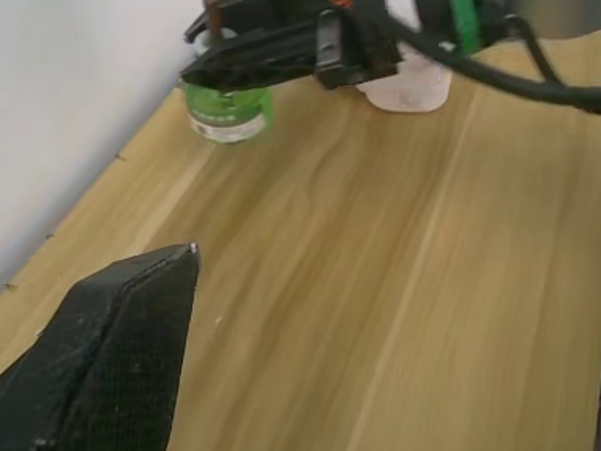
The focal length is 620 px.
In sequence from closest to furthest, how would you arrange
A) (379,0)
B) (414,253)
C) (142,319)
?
(142,319) → (379,0) → (414,253)

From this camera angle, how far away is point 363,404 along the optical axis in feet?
0.890

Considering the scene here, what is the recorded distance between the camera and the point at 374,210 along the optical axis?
34.8 cm

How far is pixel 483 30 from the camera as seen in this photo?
0.238m

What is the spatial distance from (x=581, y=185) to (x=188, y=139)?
0.779 ft

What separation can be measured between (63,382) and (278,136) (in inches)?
12.99

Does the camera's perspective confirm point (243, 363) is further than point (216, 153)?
No

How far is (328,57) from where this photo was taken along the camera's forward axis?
0.800ft

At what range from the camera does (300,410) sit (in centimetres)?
27.1

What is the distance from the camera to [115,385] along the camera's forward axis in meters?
0.071

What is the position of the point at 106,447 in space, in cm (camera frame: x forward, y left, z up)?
(6.8, 2.0, -2.3)

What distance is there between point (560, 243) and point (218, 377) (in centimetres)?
18.9

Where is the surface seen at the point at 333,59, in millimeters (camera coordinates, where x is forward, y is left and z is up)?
(243, -13, 66)

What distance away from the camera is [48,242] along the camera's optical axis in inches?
13.60

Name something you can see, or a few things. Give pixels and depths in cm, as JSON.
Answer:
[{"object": "bottle", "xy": [229, 112], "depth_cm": 35.7}]

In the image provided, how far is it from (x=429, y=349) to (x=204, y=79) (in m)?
0.175

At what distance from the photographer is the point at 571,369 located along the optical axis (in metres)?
0.274

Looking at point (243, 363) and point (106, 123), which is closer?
point (243, 363)
